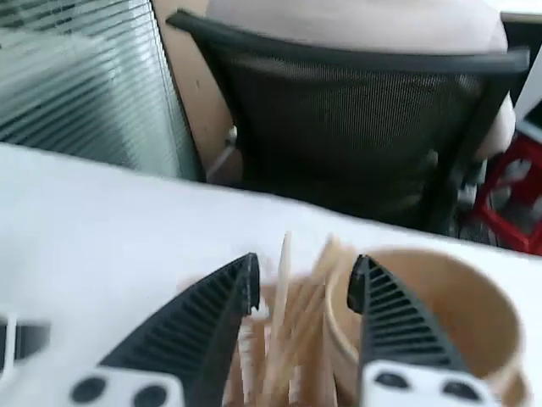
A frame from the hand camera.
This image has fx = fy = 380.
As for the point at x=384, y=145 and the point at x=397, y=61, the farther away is the point at x=384, y=145.
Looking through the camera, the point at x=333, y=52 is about 45 centimeters away.
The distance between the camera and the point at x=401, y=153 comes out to 55 centimeters.
